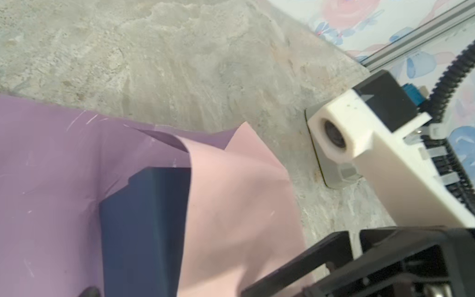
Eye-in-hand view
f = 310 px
<question>How far away from the viewer does the gift box seen at (138, 262) sit? Reply in plain English.</question>
<answer>Looks like 17.9 centimeters.</answer>
<question>How far off is the spot at pixel (320, 49) from whoever took this picture? Reply in plain English.</question>
<answer>Looks like 63.5 centimeters.</answer>
<question>So how far away from us is the spot at pixel (468, 140) in this picture? Reply in plain English.</question>
<answer>71.8 centimeters from the camera.</answer>
<question>I need to know which is nearer the camera, the spot at pixel (129, 52) or the spot at pixel (341, 64). Reply in plain English.</question>
<answer>That's the spot at pixel (129, 52).</answer>
<question>please estimate depth for the spot at pixel (105, 37)
Reply in plain English.</question>
<answer>Somewhere near 27.2 centimeters.</answer>
<question>Can you estimate how far the spot at pixel (105, 37) is from the gift box seen at (138, 262)? Reply in plain English.</question>
<answer>Just about 19.5 centimeters.</answer>
<question>Tell me the distance from the viewpoint to the spot at pixel (86, 41). Reply in plain English.</question>
<answer>About 25.6 centimeters.</answer>
